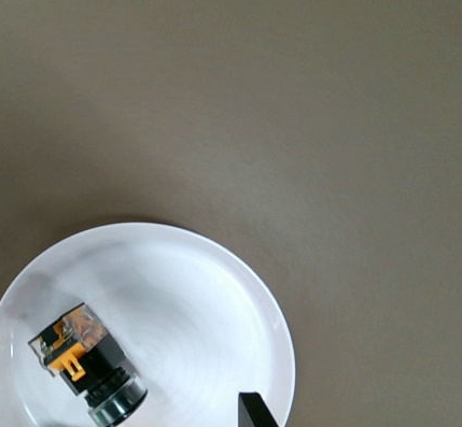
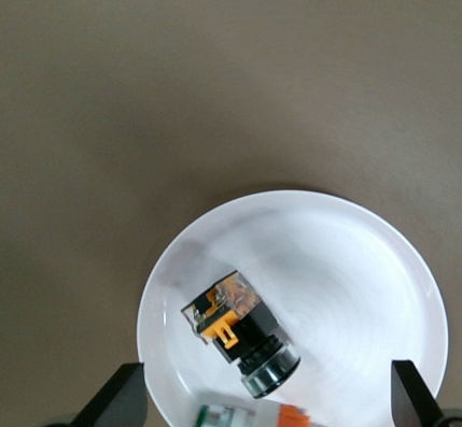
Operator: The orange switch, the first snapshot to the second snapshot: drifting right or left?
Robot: right
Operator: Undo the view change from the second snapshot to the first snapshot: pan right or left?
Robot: left
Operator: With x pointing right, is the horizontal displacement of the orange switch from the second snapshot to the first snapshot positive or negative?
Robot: negative
